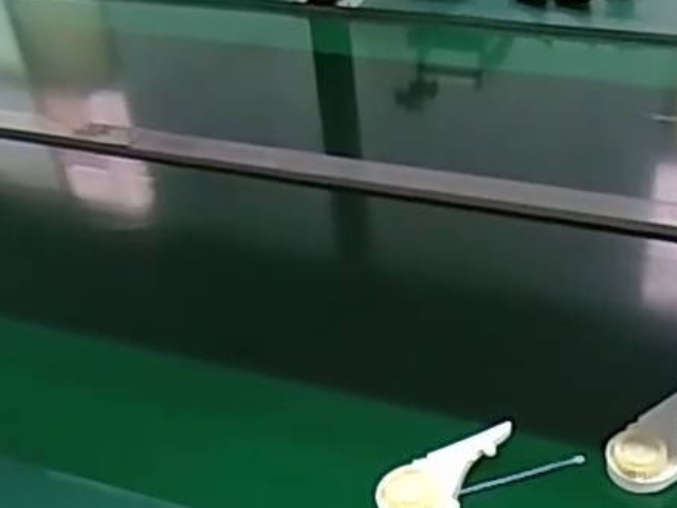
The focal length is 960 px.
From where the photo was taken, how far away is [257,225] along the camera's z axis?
134.1 cm

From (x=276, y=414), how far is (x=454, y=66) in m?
0.810

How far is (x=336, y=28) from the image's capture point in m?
1.313

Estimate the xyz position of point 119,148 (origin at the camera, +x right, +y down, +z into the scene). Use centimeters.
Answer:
(-22.0, -10.5, 101.4)

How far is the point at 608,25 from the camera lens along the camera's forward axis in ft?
3.801

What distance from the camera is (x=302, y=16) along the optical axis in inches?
52.16

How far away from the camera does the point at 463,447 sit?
1.869 ft

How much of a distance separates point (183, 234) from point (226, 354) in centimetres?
16.3

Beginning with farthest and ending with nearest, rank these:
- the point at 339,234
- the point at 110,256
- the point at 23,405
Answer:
the point at 339,234 > the point at 110,256 > the point at 23,405

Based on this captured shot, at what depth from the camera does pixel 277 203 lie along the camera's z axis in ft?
4.498

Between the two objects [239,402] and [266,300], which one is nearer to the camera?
[239,402]

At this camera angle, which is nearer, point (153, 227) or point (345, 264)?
point (153, 227)

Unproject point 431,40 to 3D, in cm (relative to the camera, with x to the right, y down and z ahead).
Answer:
(13.3, -30.1, 138.2)

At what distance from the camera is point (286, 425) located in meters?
0.733

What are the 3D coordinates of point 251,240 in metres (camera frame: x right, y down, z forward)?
(-0.116, -0.017, 1.328)

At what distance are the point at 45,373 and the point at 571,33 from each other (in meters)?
0.773

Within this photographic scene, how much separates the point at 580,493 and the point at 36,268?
72.9 centimetres

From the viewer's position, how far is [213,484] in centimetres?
69.0

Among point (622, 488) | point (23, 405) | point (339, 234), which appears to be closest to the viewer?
point (622, 488)

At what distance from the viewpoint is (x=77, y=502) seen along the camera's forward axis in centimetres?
59.9

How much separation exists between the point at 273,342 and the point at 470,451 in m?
0.778

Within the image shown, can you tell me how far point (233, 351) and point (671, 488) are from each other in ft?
2.588

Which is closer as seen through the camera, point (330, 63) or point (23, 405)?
point (23, 405)
